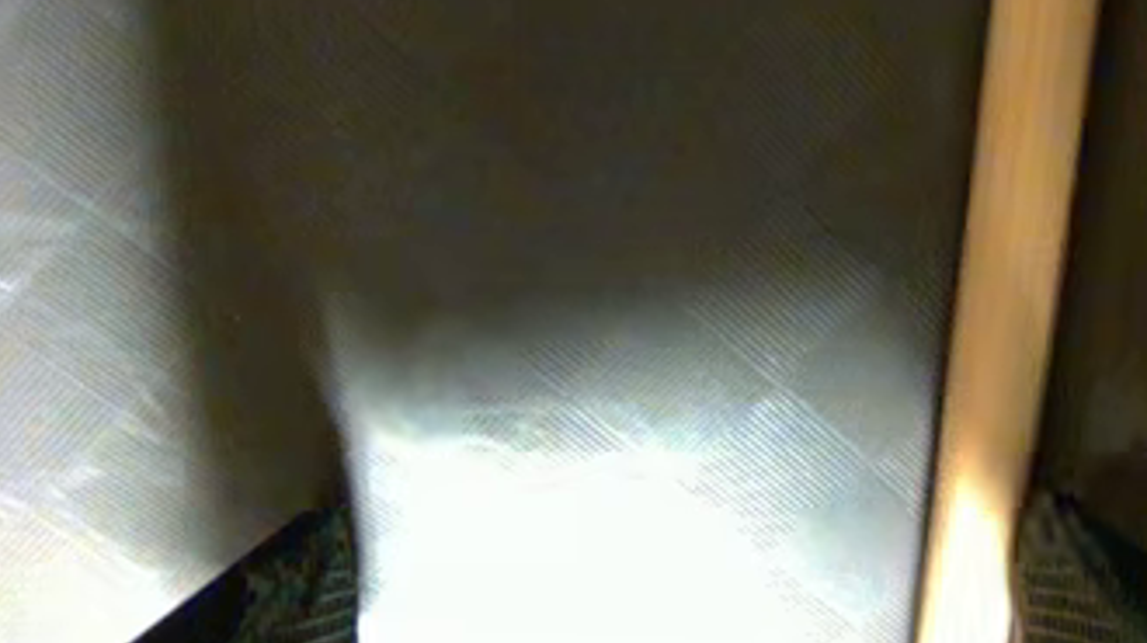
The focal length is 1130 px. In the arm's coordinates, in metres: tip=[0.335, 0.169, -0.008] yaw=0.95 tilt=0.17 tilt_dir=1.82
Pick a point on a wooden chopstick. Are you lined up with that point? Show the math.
Wooden chopstick: pixel (1027, 85)
Spot straight below the gripper: (668, 576)
Error right in the image ~ 0.025 m
Error up in the image ~ 0.044 m
Image right, in the arm's axes = (cos(yaw), sin(yaw)) = (cos(0.95), sin(0.95)) = (0.582, 0.813)
Image up, in the arm's axes = (-sin(yaw), cos(yaw)) = (-0.813, 0.582)
Move = error right * image right + error up * image up = 0.025 * (0.582, 0.813) + 0.044 * (-0.813, 0.582) = (-0.021, 0.046) m
Target = tip + move = (0.335, 0.169) + (-0.021, 0.046) = (0.314, 0.215) m
Length of the move = sqrt((-0.021)**2 + 0.046**2) = 0.051 m
Lined up (within 0.02 m)? 0.051 >= 0.02, so no
